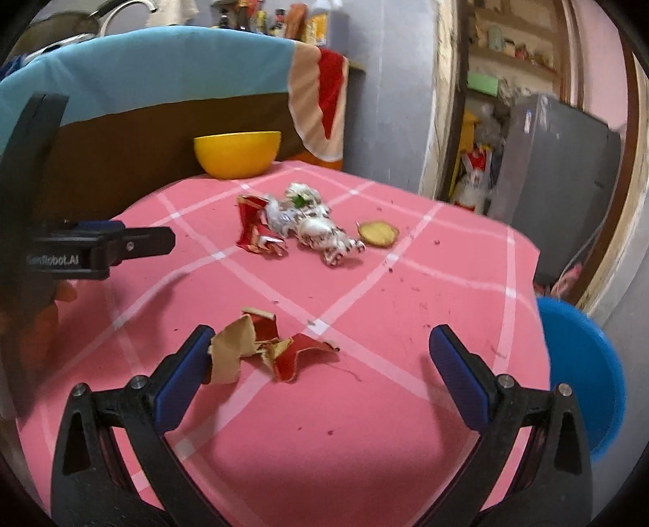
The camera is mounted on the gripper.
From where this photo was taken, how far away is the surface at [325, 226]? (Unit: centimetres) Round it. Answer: Depth: 19 cm.
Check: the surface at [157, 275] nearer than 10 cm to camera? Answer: nope
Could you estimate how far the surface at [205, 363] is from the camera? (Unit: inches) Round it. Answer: Maybe 4 in.
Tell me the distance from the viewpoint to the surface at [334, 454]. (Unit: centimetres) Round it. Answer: Looks like 8 cm.
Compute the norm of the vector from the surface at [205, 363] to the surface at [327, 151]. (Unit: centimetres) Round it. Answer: Estimated: 56 cm.
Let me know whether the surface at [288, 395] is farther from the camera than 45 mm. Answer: yep
